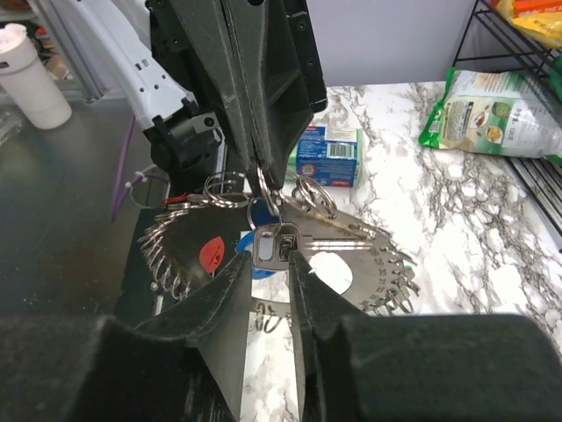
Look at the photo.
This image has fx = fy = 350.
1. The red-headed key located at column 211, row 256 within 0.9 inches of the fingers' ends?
nope
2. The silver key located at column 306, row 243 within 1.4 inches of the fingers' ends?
yep
